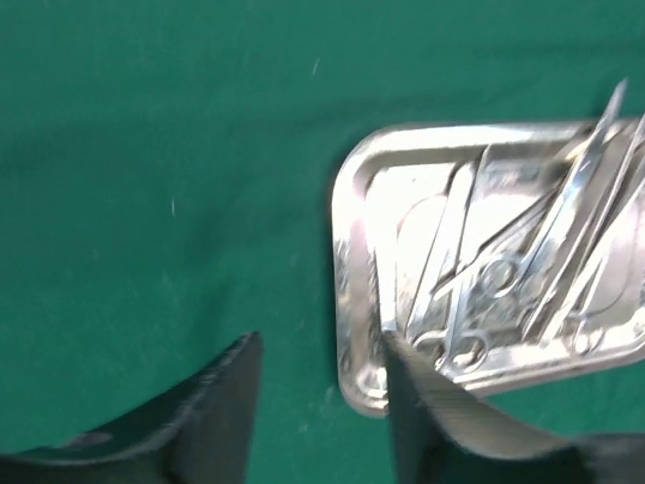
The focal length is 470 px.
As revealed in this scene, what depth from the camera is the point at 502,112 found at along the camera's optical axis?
24.5 cm

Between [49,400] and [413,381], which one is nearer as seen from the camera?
[413,381]

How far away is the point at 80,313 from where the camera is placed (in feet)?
0.730

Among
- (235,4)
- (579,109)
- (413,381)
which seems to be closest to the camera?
(413,381)

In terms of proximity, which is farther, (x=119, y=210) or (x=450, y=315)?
(x=450, y=315)

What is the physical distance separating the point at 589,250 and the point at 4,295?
31.8 cm

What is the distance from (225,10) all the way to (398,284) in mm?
157

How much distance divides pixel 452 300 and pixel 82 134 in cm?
20.6

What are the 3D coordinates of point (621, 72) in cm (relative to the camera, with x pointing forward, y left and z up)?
(25.5, -16.8, 9.6)

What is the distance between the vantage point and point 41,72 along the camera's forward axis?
7.64 inches

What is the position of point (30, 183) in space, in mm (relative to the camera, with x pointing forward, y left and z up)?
(204, 123, 24)

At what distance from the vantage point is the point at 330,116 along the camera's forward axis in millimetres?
225

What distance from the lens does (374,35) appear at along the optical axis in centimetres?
22.0

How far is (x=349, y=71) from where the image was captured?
222mm

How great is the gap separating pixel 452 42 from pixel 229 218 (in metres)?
0.139

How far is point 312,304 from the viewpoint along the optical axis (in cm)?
25.0

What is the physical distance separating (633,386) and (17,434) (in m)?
0.394

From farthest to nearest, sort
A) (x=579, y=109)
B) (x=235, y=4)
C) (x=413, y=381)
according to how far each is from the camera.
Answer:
(x=579, y=109) > (x=235, y=4) > (x=413, y=381)

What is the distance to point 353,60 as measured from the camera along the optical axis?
0.221 meters

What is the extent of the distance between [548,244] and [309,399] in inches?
6.68

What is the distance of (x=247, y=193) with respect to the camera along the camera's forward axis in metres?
0.225

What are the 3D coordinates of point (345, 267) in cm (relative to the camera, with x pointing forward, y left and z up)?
(24.8, -1.3, -1.4)

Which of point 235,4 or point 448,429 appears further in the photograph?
point 235,4
